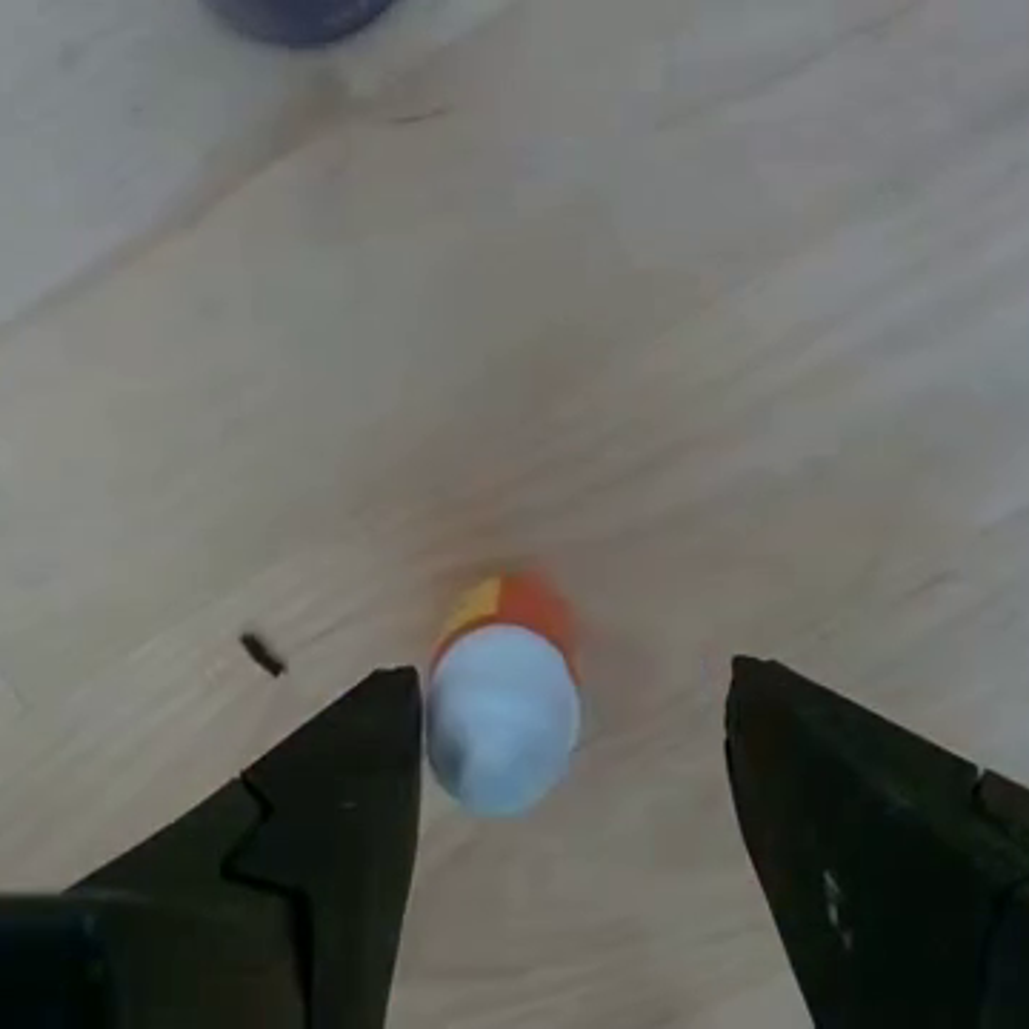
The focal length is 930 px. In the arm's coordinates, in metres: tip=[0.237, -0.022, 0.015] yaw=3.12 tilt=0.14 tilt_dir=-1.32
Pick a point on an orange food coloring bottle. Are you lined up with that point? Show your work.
Orange food coloring bottle: pixel (507, 701)
Where the gripper would land: (564, 684)
Gap right in the image ≈ -0.007 m
Gap up in the image ≈ 0.002 m
Image right, in the arm's axes = (cos(yaw), sin(yaw)) = (cos(3.12), sin(3.12)) = (-1.000, 0.022)
Image up, in the arm's axes = (-sin(yaw), cos(yaw)) = (-0.022, -1.000)
Move = gap right × image right + gap up × image up = -0.007 × (-1.000, 0.022) + 0.002 × (-0.022, -1.000) = (0.007, -0.002) m
Target = tip + move = (0.237, -0.022) + (0.007, -0.002) = (0.244, -0.024) m
Length of the move = √(0.007² + (-0.002)²) = 0.007 m
Lined up (within 0.02 m)? 0.007 < 0.02, so yes
